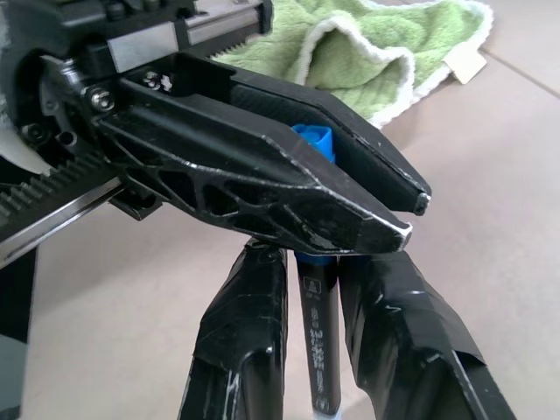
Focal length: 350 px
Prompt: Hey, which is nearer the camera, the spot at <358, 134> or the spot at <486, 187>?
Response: The spot at <358, 134>, it seems.

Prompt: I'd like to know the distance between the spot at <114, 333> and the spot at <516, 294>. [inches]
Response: Approximately 8.6 in.

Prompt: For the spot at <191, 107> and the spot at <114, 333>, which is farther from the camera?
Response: The spot at <114, 333>, it's more distant.

